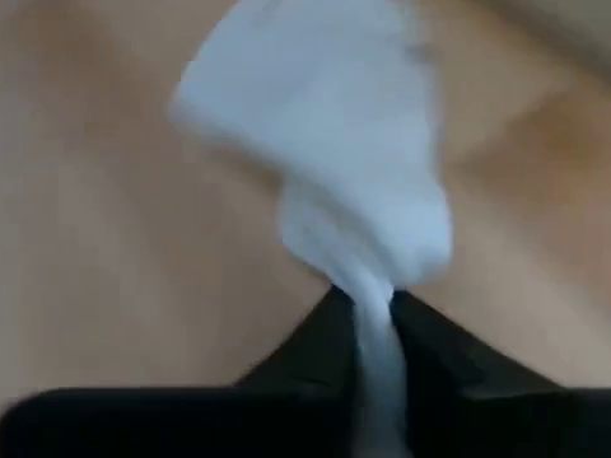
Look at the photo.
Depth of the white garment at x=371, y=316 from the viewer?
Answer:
around 3.8 inches
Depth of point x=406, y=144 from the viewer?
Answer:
around 4.7 inches
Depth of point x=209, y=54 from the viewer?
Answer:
around 5.6 inches
